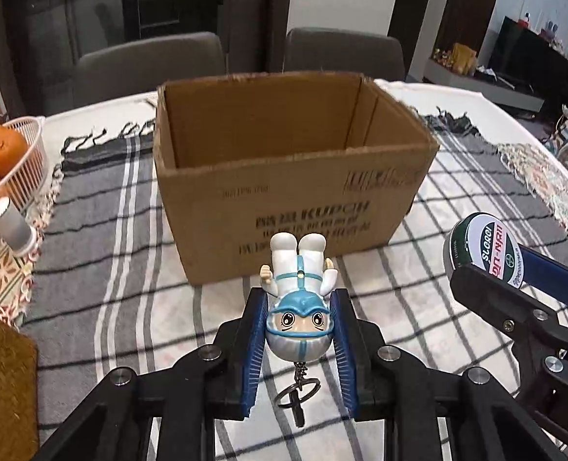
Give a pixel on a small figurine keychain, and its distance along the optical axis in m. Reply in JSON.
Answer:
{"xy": [299, 295], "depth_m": 0.107}

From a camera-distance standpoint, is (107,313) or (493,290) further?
(107,313)

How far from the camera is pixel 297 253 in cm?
12.5

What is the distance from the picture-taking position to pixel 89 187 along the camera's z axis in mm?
367

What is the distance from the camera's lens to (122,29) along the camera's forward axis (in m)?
1.076

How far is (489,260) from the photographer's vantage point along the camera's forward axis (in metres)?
0.117

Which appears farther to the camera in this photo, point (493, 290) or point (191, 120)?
point (191, 120)

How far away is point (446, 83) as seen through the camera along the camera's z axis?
2.137 m

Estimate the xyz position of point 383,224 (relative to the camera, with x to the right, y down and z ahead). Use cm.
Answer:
(10.4, -0.6, 30.2)

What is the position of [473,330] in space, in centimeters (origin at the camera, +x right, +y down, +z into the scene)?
(21.0, 11.4, 27.4)

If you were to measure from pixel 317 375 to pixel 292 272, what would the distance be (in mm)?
173

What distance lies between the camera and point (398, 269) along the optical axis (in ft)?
1.059

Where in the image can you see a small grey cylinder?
[11,226]

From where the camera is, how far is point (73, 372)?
0.213 m

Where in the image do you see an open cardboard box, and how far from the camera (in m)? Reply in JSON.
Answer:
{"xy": [292, 182], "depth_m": 0.215}

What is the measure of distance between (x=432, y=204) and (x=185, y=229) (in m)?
0.342

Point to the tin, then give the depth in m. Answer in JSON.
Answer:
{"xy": [485, 246], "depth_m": 0.121}

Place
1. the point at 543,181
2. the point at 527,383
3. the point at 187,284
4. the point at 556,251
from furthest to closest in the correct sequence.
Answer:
1. the point at 543,181
2. the point at 556,251
3. the point at 187,284
4. the point at 527,383

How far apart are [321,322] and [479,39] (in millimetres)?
3436

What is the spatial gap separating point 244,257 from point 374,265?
0.481ft

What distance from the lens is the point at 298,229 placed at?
26.2cm
